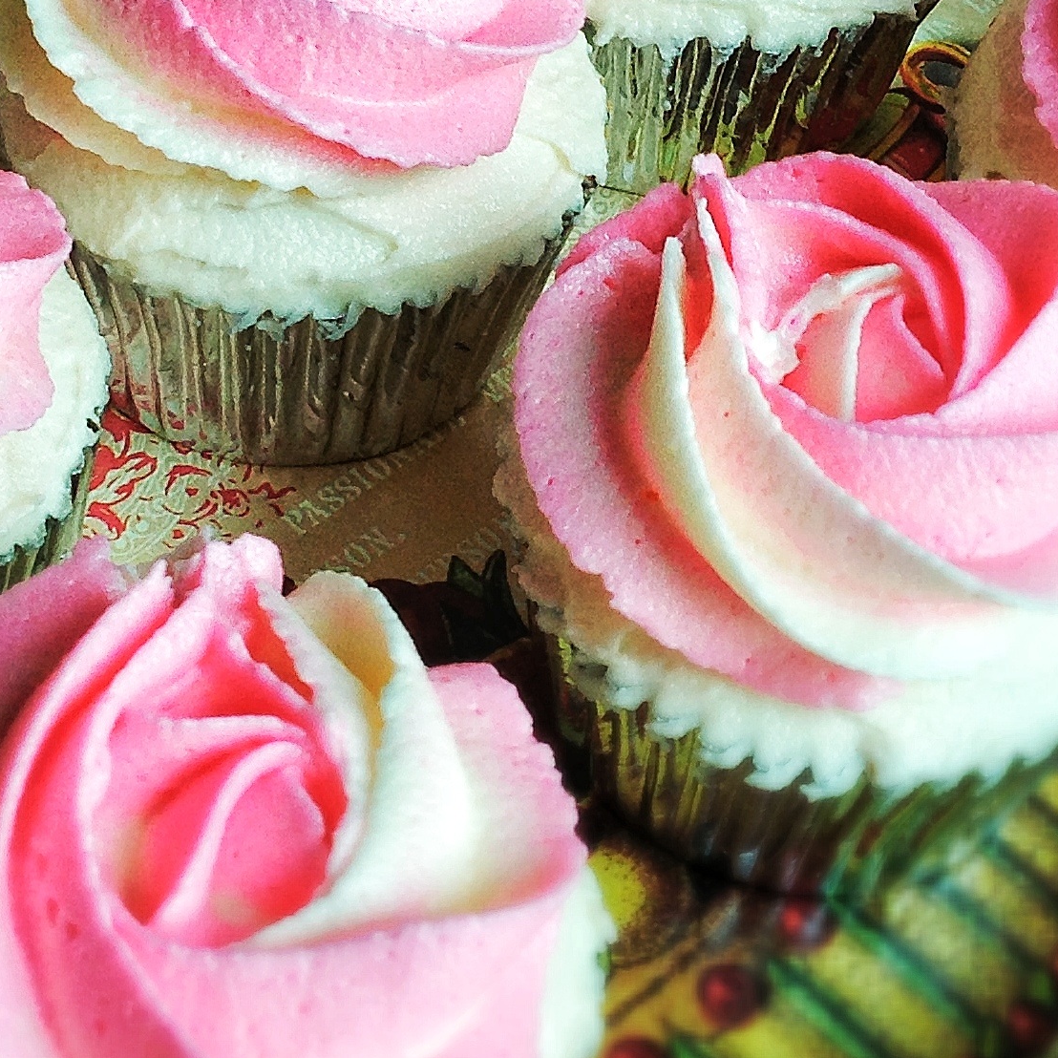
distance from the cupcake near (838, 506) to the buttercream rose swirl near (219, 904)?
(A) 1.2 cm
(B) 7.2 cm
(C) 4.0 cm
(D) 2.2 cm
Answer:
B
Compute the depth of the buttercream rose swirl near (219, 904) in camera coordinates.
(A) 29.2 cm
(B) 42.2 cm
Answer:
A
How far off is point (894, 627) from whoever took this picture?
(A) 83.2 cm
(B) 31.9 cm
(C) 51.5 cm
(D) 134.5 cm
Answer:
B
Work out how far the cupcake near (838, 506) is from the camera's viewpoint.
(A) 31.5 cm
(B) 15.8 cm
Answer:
A
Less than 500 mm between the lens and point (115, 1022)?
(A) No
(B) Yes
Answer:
B
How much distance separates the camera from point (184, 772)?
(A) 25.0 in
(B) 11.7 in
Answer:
B
